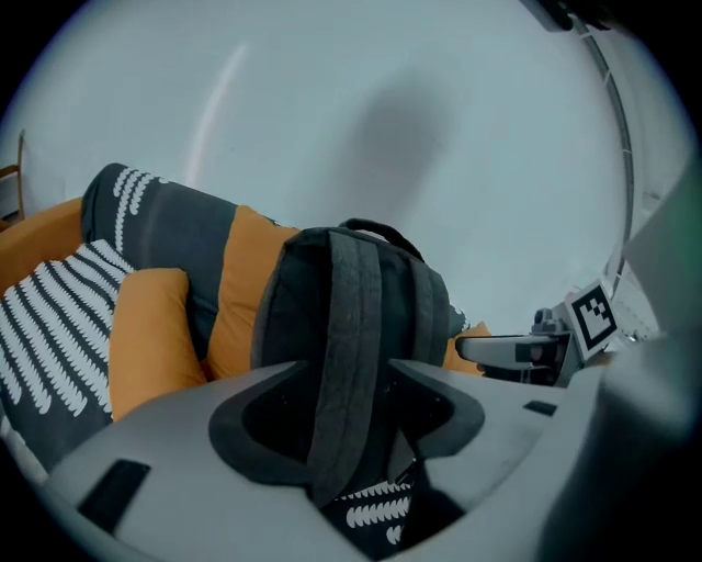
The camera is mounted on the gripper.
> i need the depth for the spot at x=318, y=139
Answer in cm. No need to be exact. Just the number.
31
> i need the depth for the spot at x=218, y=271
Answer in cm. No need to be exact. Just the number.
34
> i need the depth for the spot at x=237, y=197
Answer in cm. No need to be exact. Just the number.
36
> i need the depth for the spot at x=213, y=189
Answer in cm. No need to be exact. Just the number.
34
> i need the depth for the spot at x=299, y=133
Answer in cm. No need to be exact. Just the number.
30
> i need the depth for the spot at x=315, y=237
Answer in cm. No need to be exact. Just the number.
17
